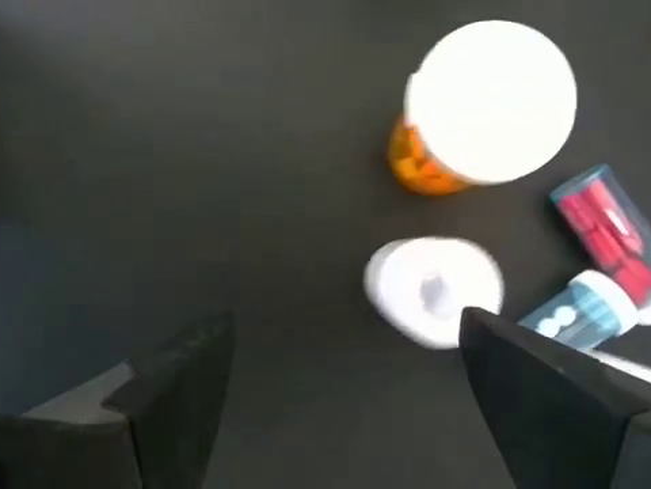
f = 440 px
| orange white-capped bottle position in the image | 488,101 |
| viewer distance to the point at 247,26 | 19.6 centimeters |
